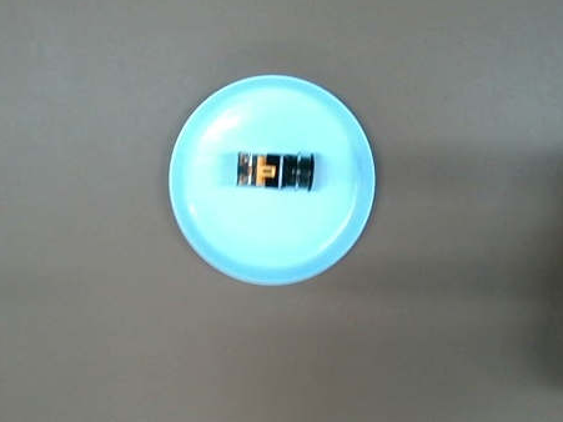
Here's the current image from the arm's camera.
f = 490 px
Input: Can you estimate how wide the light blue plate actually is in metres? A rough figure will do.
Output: 0.18
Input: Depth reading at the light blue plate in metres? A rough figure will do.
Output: 0.47
